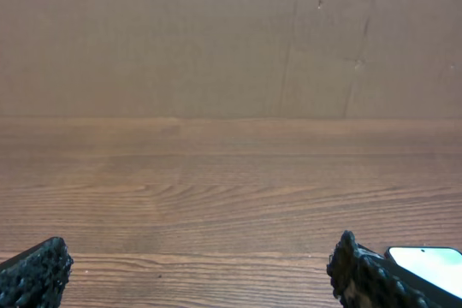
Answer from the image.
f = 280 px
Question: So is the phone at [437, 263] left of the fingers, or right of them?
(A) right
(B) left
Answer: (A) right

